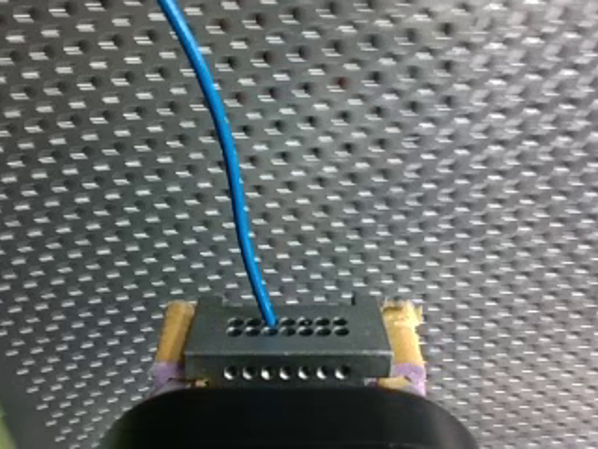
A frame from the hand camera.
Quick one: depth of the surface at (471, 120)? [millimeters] About 337 mm from the camera.
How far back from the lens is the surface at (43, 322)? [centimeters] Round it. About 41 cm.
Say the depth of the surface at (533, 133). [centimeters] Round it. Maybe 34 cm.
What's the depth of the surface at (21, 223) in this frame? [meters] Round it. I'd estimate 0.37 m.
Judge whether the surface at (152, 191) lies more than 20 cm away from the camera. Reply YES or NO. YES
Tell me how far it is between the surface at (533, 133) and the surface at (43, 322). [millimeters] Somewhere around 356 mm.
